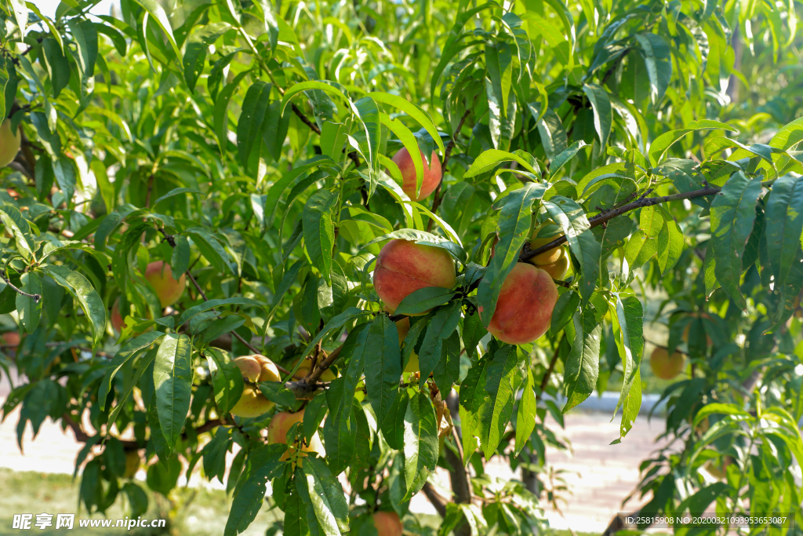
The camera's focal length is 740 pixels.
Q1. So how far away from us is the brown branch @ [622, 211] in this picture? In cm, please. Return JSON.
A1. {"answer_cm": 62.0}

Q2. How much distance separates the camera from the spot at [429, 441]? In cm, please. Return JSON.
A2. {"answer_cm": 68.4}

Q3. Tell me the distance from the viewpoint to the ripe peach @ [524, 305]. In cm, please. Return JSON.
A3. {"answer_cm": 64.6}

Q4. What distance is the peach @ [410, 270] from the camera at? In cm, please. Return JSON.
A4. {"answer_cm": 66.8}

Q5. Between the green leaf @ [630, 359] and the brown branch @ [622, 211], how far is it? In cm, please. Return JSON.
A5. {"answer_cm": 12.3}

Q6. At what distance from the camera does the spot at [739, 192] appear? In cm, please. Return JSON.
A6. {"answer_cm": 55.5}

